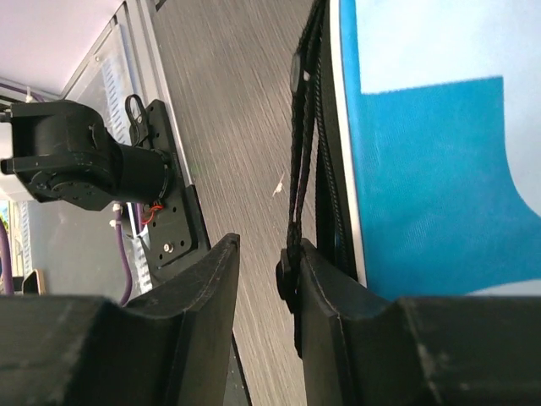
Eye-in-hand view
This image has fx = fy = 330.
[request] Align with the blue fabric near (450, 228): left or right?
[reply] Right
[request] depth of the blue fabric near (450, 228)
Measure in centimeters. Roughly is fine.
[reply] Approx. 10 centimetres
